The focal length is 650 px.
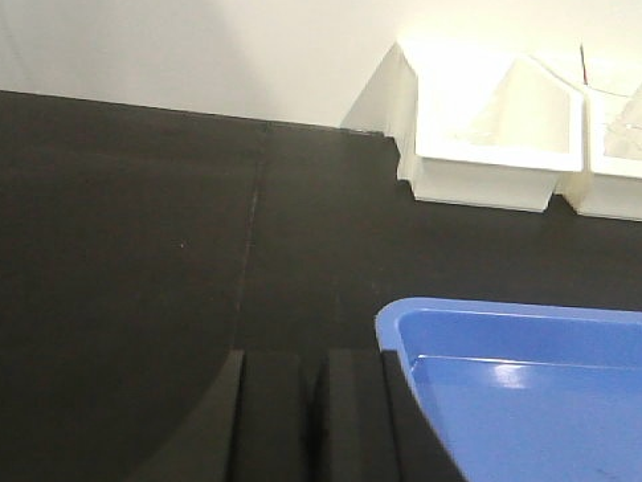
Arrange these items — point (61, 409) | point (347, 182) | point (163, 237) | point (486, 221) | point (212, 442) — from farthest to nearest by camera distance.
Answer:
point (347, 182) → point (486, 221) → point (163, 237) → point (61, 409) → point (212, 442)

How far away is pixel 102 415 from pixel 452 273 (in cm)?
28.4

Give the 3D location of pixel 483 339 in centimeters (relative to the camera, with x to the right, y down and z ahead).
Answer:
(10.3, 6.3, 41.9)

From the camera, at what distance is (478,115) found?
77.6cm

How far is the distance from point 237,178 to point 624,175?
0.36 metres

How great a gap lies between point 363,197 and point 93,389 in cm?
33.6

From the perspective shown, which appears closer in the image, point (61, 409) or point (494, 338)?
point (61, 409)

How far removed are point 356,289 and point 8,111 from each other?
1.542ft

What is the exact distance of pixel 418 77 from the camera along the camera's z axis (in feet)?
1.98

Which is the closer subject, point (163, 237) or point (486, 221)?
point (163, 237)

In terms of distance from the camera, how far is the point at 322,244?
53.5 cm

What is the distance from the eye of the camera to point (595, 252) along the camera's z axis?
1.870 feet

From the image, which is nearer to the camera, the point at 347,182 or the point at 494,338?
the point at 494,338

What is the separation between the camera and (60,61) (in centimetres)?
75.9

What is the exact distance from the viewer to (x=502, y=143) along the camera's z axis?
0.73 m

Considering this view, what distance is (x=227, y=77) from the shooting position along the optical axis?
777mm

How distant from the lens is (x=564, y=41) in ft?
2.54

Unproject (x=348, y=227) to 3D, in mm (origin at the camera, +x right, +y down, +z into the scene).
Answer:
(24, -12, 567)

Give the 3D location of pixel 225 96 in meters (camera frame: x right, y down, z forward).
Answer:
(-0.115, -0.175, 0.787)

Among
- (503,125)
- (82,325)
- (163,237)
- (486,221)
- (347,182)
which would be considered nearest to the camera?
(82,325)

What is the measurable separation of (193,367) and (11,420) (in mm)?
98

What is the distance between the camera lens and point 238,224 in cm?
55.0

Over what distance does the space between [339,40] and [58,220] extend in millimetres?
400
